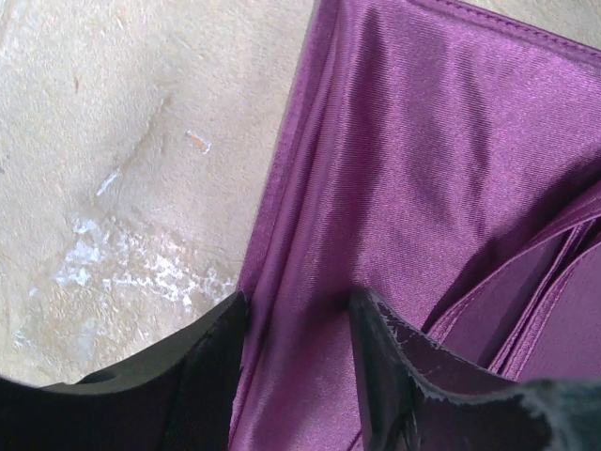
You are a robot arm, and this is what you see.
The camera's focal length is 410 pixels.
1. Should the TCP slide left or right to align with the cloth at 486,192?
right
2. Quick check: fingertips to the cloth at 486,192, along the approach axis, how far? Report lengths in mm. Leave out the unit.
23
